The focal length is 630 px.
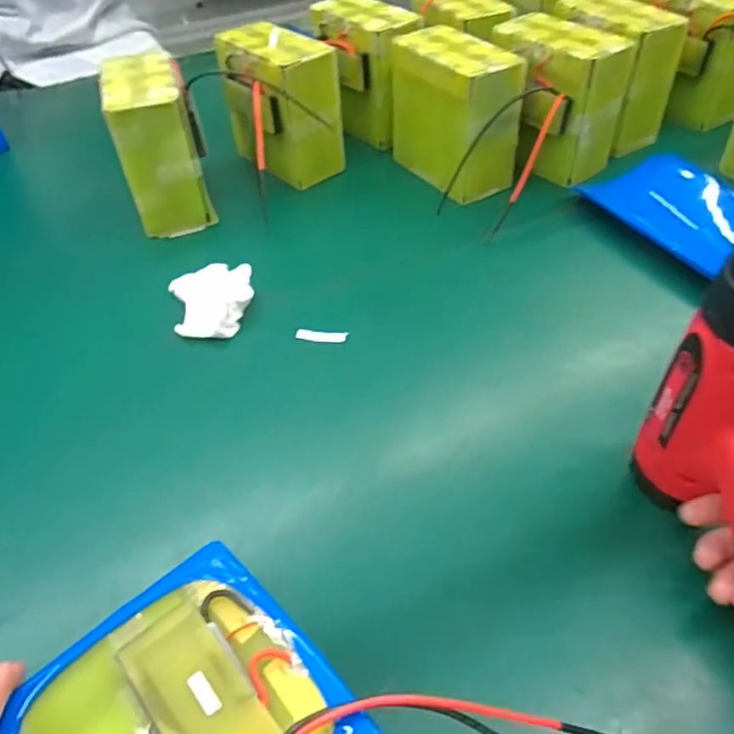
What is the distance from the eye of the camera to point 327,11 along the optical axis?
2.511 feet

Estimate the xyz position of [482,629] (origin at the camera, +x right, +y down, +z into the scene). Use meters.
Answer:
(0.073, 0.166, 0.395)

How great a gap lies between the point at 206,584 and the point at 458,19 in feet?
2.242

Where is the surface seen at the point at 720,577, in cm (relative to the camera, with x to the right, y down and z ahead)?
(20.3, 12.0, 35.9)

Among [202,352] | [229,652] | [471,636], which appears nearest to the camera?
[229,652]

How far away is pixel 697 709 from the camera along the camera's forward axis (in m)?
0.340

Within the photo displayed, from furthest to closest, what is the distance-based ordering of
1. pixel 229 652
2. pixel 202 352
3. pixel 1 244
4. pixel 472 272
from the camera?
pixel 1 244 > pixel 472 272 > pixel 202 352 > pixel 229 652

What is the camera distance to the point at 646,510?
1.397 feet

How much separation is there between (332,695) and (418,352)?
319 mm

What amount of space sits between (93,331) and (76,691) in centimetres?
39.1

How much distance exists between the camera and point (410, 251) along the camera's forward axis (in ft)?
2.174

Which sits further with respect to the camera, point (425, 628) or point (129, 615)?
point (425, 628)

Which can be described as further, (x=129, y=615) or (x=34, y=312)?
(x=34, y=312)

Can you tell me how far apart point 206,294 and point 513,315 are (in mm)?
290

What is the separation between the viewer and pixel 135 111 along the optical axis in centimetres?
60.8

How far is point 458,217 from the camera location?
700mm

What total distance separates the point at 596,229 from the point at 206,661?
57.4 cm

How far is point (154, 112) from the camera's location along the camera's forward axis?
2.009 ft

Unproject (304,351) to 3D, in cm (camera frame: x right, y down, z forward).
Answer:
(-5.6, -1.4, 56.4)

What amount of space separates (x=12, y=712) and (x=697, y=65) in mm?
906

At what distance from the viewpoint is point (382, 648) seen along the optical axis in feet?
1.260

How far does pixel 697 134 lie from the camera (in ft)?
2.654

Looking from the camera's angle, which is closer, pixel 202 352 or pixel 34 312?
pixel 202 352
